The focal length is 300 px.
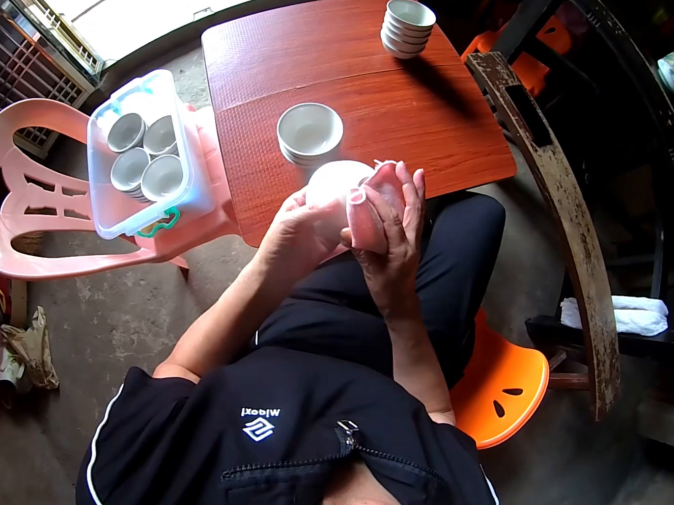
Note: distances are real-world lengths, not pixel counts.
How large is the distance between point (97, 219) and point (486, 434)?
3.119 feet

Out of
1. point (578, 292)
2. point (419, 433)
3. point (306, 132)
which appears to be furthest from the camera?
point (578, 292)

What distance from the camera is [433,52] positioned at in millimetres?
567

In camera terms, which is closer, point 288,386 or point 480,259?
point 288,386

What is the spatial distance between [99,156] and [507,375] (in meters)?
1.087

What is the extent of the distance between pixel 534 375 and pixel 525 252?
2.210 ft

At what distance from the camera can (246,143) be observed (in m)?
0.527

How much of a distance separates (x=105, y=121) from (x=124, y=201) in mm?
211

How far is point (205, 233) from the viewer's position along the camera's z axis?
62.9cm

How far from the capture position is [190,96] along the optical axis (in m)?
1.134

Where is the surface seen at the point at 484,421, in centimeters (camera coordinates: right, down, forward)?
(36.3, 40.0, 58.1)

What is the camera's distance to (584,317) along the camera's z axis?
0.572 m

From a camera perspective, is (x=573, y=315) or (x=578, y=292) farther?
(x=573, y=315)

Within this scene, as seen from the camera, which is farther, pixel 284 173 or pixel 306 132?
pixel 284 173

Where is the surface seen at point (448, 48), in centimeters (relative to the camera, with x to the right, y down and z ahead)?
(28.2, -49.6, 57.7)

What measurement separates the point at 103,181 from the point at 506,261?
1364mm

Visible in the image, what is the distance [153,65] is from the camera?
1077mm

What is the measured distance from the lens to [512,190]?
1091 mm

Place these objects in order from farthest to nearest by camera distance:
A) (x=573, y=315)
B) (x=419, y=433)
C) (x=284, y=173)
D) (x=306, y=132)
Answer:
1. (x=573, y=315)
2. (x=284, y=173)
3. (x=306, y=132)
4. (x=419, y=433)

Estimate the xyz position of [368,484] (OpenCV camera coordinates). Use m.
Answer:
(0.029, 0.181, 0.185)

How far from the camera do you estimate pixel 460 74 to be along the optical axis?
56.6 centimetres

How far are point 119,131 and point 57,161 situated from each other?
1039 mm

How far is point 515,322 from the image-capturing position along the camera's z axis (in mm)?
1109
